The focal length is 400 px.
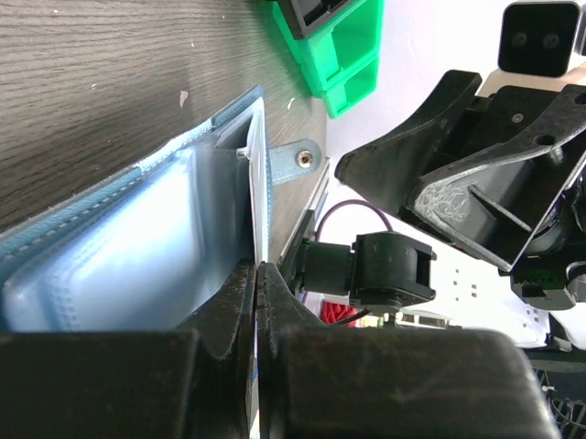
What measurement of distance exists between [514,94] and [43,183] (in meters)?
0.25

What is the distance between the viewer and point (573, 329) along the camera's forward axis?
0.45m

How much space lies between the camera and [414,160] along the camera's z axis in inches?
9.41

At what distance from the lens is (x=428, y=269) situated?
448mm

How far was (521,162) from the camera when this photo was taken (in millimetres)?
206

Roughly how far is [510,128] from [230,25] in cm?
17.3

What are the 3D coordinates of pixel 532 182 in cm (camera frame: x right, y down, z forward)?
(12.2, -1.9, 21.1)

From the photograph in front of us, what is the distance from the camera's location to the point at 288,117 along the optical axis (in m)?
0.40

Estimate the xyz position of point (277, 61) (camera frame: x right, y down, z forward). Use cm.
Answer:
(-1.4, -13.7, 34.4)

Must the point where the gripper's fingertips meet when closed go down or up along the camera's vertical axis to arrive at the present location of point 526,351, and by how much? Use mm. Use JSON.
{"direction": "down", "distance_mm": 145}

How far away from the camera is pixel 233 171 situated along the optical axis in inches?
4.74

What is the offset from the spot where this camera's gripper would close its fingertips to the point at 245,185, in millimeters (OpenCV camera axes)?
(0, -30, -24)

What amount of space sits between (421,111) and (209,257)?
0.598ft

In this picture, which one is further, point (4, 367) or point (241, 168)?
point (241, 168)

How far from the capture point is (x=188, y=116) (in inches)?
7.51

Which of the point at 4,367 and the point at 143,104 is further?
the point at 143,104

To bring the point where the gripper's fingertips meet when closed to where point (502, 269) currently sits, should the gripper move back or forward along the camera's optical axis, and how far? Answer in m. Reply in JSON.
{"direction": "forward", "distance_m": 0.059}

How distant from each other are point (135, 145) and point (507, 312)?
464 mm

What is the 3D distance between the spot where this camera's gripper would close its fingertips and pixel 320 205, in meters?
0.50

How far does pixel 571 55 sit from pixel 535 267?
6.22 inches

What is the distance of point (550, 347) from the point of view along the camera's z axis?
0.50 m

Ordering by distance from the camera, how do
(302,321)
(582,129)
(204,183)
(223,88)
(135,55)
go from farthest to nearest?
(223,88) → (582,129) → (135,55) → (204,183) → (302,321)

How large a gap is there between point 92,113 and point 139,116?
1.10 inches

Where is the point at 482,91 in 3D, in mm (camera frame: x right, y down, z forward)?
(124, -84, 269)

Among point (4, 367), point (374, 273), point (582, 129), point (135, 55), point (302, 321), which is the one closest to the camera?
point (4, 367)

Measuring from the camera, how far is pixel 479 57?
61.8 centimetres
